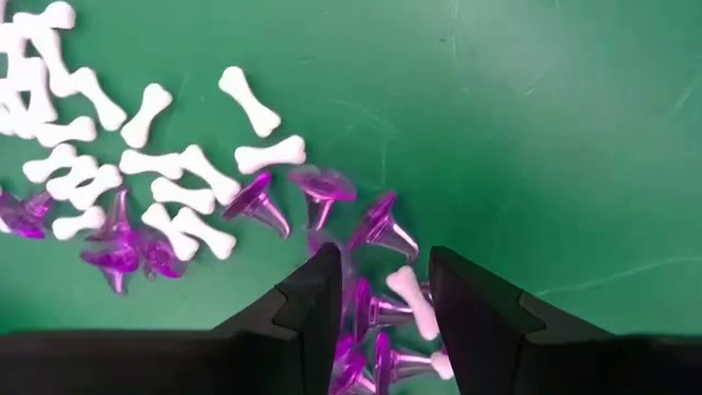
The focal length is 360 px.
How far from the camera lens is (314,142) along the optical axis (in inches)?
4.57

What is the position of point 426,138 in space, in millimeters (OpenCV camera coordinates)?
(22, -18, 107)

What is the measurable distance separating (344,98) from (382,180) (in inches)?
1.11

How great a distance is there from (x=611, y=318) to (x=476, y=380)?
56 millimetres

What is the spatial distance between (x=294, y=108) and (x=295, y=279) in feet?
0.198

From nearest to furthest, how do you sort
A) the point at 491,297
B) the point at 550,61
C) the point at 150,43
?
the point at 491,297, the point at 550,61, the point at 150,43

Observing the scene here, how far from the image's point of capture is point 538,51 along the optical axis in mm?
96

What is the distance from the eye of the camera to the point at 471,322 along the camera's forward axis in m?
0.075

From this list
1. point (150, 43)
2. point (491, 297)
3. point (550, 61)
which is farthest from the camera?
point (150, 43)

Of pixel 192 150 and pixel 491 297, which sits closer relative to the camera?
pixel 491 297

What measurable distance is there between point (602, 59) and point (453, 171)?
0.156 feet

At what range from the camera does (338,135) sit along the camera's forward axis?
0.373ft

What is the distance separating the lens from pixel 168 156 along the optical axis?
129 mm

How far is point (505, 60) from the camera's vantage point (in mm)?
99

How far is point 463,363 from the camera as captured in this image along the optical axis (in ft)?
0.264

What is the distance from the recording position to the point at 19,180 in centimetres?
14.8

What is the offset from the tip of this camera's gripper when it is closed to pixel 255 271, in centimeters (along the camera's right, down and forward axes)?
(-4.6, 0.8, 1.9)

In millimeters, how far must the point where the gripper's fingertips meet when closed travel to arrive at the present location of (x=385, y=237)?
8

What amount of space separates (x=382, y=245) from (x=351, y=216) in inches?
0.53

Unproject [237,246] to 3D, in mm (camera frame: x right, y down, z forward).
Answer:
(-42, 17, 129)

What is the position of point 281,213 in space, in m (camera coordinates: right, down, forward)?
(-0.025, 0.005, 0.122)

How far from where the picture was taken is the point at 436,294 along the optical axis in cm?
9.6

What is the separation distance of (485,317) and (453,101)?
0.062m

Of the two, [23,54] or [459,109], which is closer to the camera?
[459,109]

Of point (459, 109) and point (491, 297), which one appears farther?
point (459, 109)

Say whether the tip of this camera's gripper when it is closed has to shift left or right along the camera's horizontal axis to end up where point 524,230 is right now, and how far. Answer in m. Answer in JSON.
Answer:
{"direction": "right", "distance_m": 0.040}

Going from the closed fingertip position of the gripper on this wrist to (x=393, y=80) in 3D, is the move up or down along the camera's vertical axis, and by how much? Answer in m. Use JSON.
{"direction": "up", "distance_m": 0.054}
